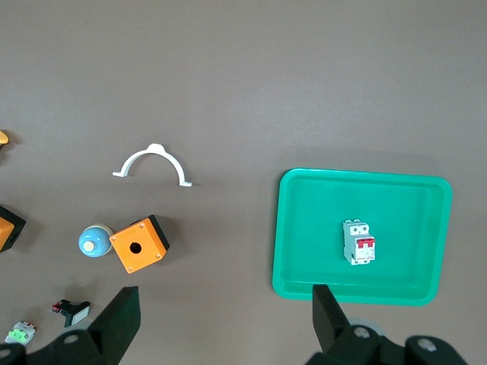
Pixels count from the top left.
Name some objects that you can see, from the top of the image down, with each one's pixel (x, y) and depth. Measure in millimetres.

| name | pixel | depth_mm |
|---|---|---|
| yellow plastic part | [4, 139] | 552 |
| white curved handle | [157, 149] | 558 |
| green plastic tray | [407, 216] | 586 |
| orange black box | [11, 225] | 561 |
| yellow plastic part | [7, 227] | 546 |
| blue round button | [94, 241] | 553 |
| white circuit breaker | [359, 244] | 524 |
| yellow plastic part | [138, 245] | 545 |
| white green terminal block | [22, 333] | 600 |

